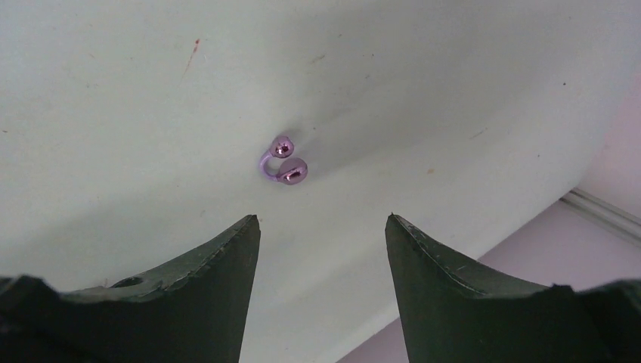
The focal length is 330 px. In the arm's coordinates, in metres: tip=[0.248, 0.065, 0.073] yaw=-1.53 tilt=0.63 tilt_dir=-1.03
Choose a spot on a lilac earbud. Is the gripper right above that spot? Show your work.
Lilac earbud: pixel (290, 175)
Where the gripper would land: (268, 163)
Error right in the picture ≈ 0.010 m
Error up in the picture ≈ -0.006 m
Picture right, in the arm's axes = (cos(yaw), sin(yaw)) = (cos(-1.53), sin(-1.53)) = (0.041, -0.999)
Picture up, in the arm's axes = (-sin(yaw), cos(yaw)) = (0.999, 0.041)
Move = error right × picture right + error up × picture up = 0.010 × (0.041, -0.999) + (-0.006) × (0.999, 0.041) = (-0.006, -0.010) m
New position = tip + move = (0.248, 0.065) + (-0.006, -0.010) = (0.242, 0.055) m
Distance to move = √((-0.006)² + (-0.010)²) = 0.012 m
Lined up (within 0.02 m)? 0.012 < 0.02, so yes
